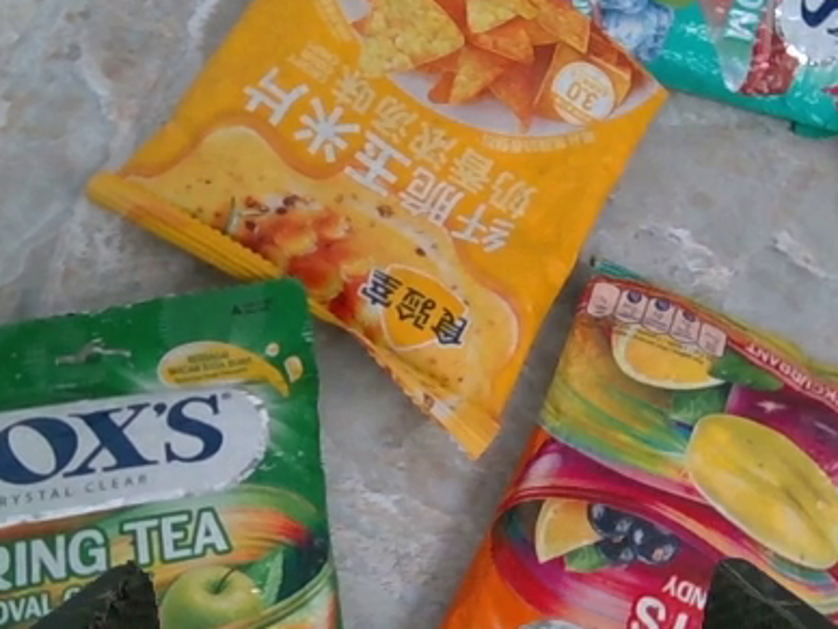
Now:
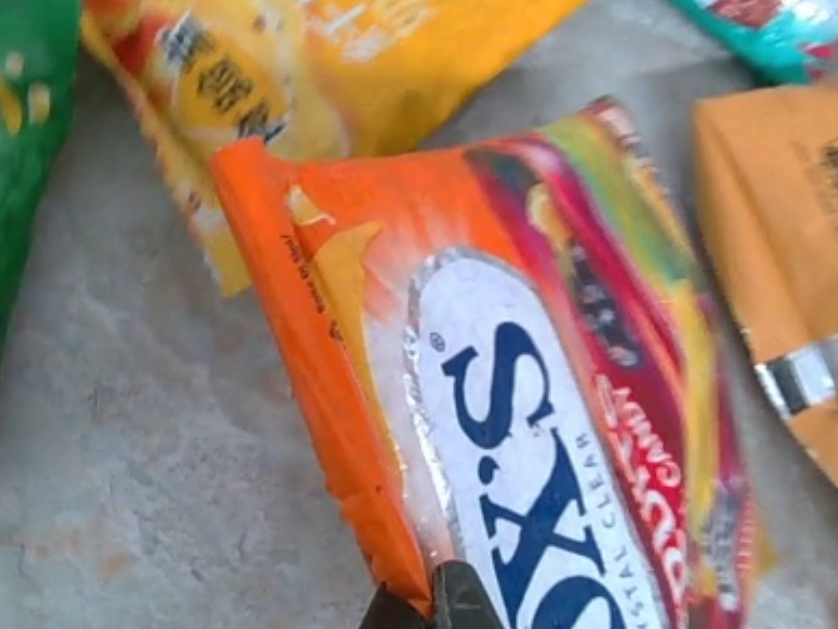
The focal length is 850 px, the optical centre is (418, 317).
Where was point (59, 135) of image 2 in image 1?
[315, 385]
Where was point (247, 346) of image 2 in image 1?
[490, 488]
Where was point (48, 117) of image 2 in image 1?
[303, 375]
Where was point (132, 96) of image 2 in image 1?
[358, 339]
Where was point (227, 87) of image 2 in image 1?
[418, 310]
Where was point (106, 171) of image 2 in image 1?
[347, 395]
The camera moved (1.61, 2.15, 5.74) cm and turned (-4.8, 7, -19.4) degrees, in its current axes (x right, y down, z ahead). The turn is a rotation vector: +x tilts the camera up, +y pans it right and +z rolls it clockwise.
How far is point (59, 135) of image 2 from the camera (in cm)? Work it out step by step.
In image 1: (315, 385)
Lens distortion: small
With the camera's turn undone = (315, 385) rotated by (4.8, -7, 19.4) degrees = (204, 259)
Shift in x = 204 - 59 = 145 px
Pixels from centre = 204 - 418 = -214 px
Depth = (focal length * move right - pixels from centre * move ahead) / shift = (850 * 1.61 - (-214) * 5.74) / 145 = (1368.5 - (-1228.36)) / 145 = 2596.86 / 145 = 17.9 cm
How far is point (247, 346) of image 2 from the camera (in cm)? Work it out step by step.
In image 1: (490, 488)
Lens distortion: small
With the camera's turn undone = (490, 488) rotated by (4.8, -7, 19.4) degrees = (339, 413)
Shift in x = 339 - 247 = 92 px
Pixels from centre = 339 - 418 = -79 px
Depth = (focal length * move right - pixels from centre * move ahead) / shift = (850 * 1.61 - (-79) * 5.74) / 92 = (1368.5 - (-453.46)) / 92 = 1821.96 / 92 = 19.8 cm
